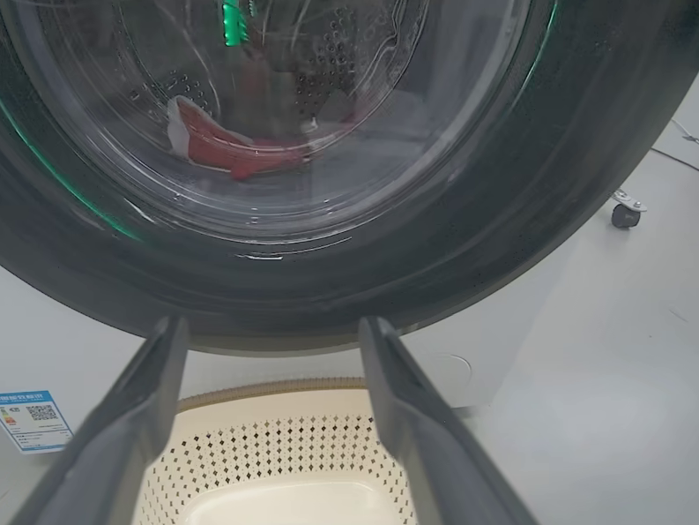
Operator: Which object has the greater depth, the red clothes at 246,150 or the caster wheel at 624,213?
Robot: the caster wheel
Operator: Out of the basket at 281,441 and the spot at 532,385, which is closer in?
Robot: the basket at 281,441
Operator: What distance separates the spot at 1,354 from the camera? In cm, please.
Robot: 32.9 centimeters
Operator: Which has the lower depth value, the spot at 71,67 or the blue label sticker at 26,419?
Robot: the spot at 71,67
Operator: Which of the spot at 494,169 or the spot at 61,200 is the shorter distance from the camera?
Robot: the spot at 61,200
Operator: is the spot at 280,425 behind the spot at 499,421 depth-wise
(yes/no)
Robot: no
